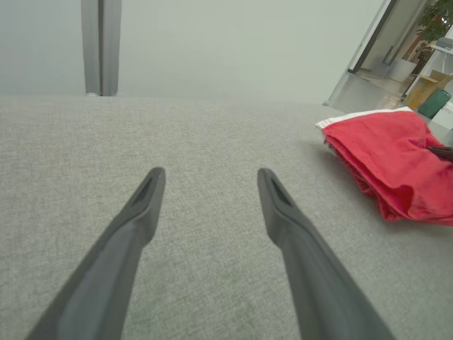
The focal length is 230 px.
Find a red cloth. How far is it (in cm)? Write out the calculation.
Position in the image: (402, 176)
Endpoints: (363, 115), (452, 225)
Apparent span = √((452 − 363)² + (225 − 115)²) = 141 px
Actual span ≈ 14.4 cm
Distance = focal length × actual span / apparent span = 230 × 14.4 / 141 = 23.5 cm
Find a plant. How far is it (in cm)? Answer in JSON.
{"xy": [440, 14], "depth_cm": 292.6}
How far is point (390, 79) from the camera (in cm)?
360.0
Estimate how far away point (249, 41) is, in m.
0.689
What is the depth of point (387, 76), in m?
3.626
